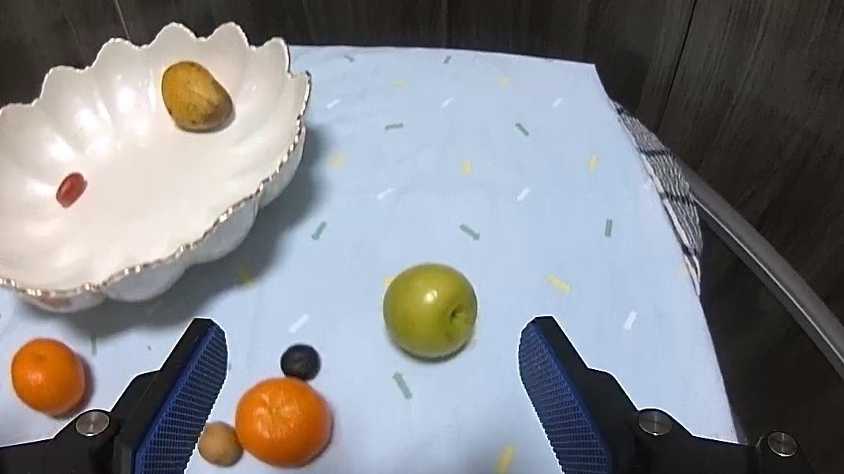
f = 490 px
Switching this landscape shot to portrait by rotating it 90 degrees to the right, is the blueberry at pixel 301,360 above or below the green apple?
Above
Which side of the blueberry needs a block so the green apple can't slide sideways into it, left or right, from the camera's view?
Right
Would nudging the camera rightward bring the white scalloped bowl at pixel 169,200 closer to the middle of the view?
No
